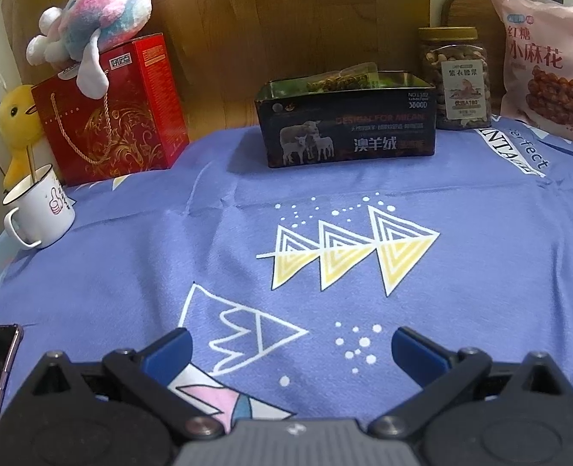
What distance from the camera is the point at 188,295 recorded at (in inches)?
9.12

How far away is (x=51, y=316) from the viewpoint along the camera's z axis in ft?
0.789

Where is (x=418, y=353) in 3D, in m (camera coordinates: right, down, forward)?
(0.050, 0.045, 0.107)

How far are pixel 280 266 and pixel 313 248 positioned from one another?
3.1cm

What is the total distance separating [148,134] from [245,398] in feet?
1.212

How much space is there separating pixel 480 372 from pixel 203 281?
209 mm

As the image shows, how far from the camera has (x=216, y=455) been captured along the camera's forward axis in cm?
4.7

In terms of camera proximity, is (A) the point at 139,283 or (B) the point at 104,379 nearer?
(B) the point at 104,379

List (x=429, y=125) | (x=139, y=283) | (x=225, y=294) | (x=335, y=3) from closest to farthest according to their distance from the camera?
(x=225, y=294)
(x=139, y=283)
(x=429, y=125)
(x=335, y=3)

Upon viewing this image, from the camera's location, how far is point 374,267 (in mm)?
228

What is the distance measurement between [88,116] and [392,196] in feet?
1.367

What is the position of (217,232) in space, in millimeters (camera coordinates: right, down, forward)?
(-62, -1, 282)

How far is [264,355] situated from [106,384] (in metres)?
0.122

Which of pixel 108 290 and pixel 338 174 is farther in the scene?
pixel 338 174

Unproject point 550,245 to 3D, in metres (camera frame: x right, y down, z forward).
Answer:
(0.225, 0.006, 0.202)

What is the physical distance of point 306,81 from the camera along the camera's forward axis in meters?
0.393

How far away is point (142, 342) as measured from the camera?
0.679 ft

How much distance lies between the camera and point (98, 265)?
28.4 centimetres

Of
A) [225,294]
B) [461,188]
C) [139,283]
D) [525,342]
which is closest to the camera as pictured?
[525,342]

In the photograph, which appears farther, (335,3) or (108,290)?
(335,3)

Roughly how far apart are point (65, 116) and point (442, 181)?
510mm

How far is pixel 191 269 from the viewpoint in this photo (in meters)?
0.253

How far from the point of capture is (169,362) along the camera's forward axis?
0.108 m
